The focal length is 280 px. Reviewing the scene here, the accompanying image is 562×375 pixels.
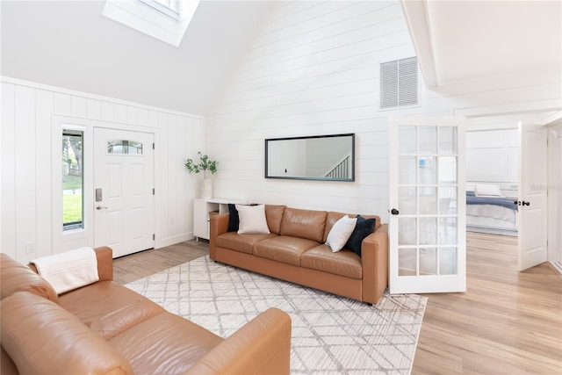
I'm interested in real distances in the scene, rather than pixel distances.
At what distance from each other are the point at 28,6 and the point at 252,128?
9.90 ft

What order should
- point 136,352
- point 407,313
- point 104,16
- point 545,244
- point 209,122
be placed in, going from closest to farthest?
point 136,352 < point 407,313 < point 104,16 < point 545,244 < point 209,122

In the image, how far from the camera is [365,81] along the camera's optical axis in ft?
12.4

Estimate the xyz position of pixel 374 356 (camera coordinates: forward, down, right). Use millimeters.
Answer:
(2078, 1236, 686)

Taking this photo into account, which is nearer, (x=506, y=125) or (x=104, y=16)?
(x=104, y=16)

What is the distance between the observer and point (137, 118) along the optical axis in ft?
14.7

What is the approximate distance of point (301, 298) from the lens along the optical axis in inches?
119

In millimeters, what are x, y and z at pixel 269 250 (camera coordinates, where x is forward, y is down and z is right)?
(3406, 760, -142)

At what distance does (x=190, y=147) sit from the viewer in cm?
532

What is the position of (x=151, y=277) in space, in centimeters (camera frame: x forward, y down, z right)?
(359, 113, -164)

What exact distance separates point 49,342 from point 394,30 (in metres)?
4.22

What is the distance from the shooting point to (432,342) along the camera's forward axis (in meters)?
2.23

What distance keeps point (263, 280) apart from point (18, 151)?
325 centimetres

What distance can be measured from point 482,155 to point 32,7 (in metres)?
9.12

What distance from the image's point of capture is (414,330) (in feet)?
7.86

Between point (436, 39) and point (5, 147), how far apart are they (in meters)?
4.51

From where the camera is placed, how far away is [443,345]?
220 cm

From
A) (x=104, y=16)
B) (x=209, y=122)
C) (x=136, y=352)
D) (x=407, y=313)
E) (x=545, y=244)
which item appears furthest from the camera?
(x=209, y=122)

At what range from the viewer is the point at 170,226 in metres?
5.06

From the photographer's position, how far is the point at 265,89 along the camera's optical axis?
186 inches

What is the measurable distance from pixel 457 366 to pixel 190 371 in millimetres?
1927

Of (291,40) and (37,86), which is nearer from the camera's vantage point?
(37,86)
